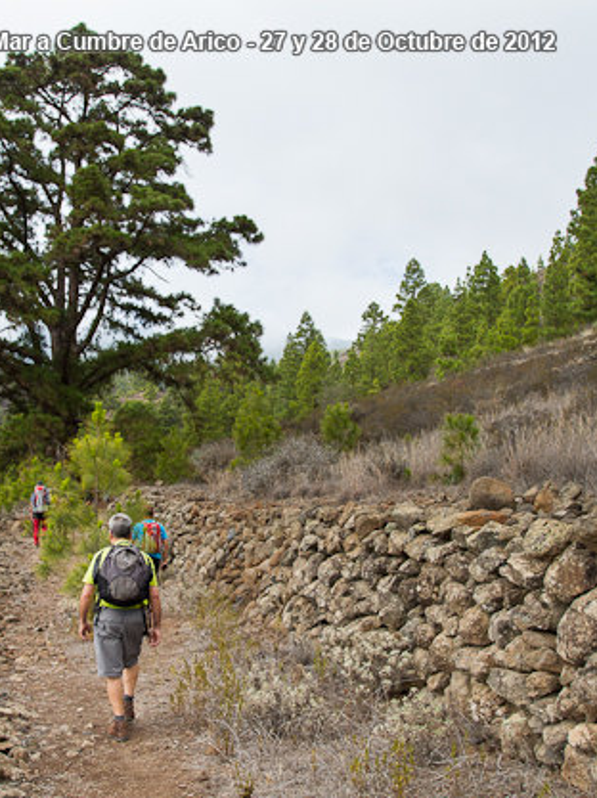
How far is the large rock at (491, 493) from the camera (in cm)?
425.0
